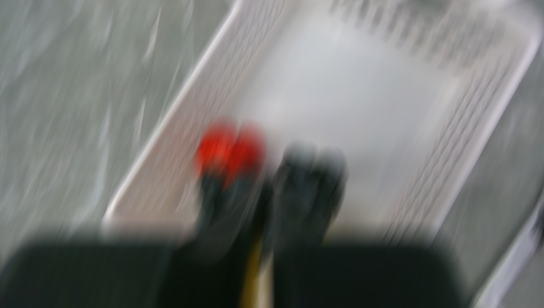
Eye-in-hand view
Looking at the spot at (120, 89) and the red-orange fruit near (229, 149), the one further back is the spot at (120, 89).
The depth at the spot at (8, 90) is 32.3 cm.
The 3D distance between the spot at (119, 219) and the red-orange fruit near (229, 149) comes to 9.9 cm.
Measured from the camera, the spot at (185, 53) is 30.9 cm away.
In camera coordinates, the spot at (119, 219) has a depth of 20.9 cm.
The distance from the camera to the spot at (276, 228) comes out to 8.4 cm.
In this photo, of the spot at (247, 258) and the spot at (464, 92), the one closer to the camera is the spot at (247, 258).
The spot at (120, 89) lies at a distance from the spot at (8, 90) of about 13.9 cm.
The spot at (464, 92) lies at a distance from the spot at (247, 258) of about 26.4 cm.
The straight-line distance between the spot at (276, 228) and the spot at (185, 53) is 28.0 cm.
